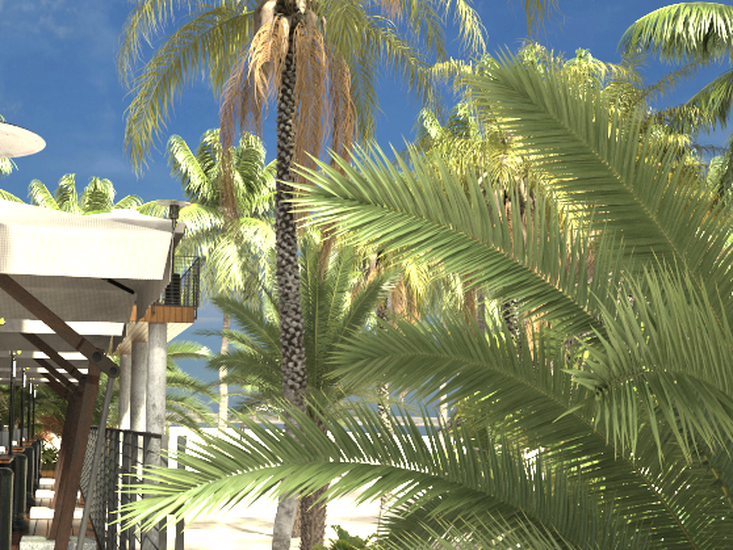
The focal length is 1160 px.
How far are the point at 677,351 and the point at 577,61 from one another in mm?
38452

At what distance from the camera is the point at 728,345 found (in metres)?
3.00

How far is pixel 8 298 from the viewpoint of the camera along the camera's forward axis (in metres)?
7.19

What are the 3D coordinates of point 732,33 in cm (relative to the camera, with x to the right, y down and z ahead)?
(838, -553, 2759)

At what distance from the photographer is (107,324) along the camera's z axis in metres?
8.29

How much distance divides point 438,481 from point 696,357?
60.0 inches

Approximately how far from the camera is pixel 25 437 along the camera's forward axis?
18751mm

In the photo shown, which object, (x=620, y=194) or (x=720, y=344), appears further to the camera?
(x=620, y=194)

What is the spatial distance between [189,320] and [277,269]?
2.19 m

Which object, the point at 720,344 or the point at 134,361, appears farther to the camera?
the point at 134,361

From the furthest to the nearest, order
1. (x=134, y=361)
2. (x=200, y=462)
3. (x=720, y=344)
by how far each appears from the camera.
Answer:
(x=134, y=361) → (x=200, y=462) → (x=720, y=344)

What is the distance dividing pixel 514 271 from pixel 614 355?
1467mm

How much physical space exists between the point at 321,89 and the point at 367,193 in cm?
1564

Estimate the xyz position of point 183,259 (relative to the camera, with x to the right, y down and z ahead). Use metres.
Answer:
(-8.11, -0.70, 51.23)

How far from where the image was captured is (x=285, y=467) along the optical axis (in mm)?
4101

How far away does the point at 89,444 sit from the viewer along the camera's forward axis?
13366 millimetres

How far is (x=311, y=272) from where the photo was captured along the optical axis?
20868 mm

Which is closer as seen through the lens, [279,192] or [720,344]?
[720,344]

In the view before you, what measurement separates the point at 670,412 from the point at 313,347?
18.2 metres

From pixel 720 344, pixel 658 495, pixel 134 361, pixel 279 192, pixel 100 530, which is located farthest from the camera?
pixel 134 361

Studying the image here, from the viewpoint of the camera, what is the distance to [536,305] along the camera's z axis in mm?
3716

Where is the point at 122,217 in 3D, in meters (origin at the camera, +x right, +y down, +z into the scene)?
(-5.03, -1.19, 23.88)

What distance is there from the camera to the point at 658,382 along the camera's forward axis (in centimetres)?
248
